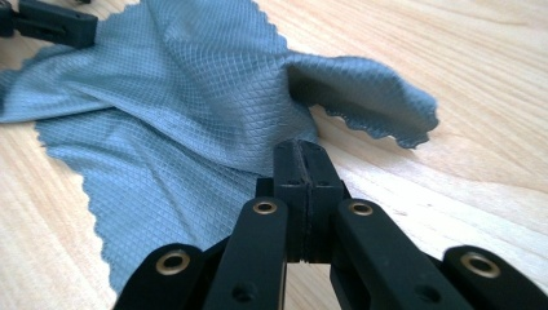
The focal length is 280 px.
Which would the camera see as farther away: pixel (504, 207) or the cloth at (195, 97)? cloth at (195, 97)
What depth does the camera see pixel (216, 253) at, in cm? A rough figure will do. 6
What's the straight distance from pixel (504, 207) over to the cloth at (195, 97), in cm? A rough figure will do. 17
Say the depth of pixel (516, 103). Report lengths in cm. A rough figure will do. 15
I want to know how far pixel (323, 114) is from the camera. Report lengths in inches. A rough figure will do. 6
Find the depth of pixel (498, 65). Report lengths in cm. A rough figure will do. 16
